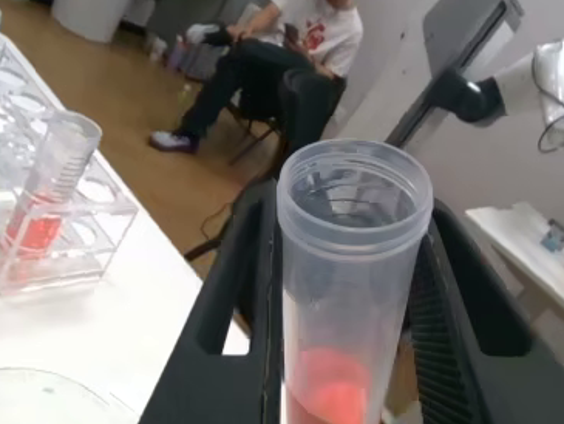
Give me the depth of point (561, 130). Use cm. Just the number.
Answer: 140.3
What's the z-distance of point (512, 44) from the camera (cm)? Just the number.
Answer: 288.6
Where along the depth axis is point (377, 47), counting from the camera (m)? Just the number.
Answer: 3.287
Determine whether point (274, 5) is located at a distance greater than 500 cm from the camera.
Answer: No.
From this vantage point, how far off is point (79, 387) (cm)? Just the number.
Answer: 19.4
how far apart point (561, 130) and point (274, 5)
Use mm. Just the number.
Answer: 1602
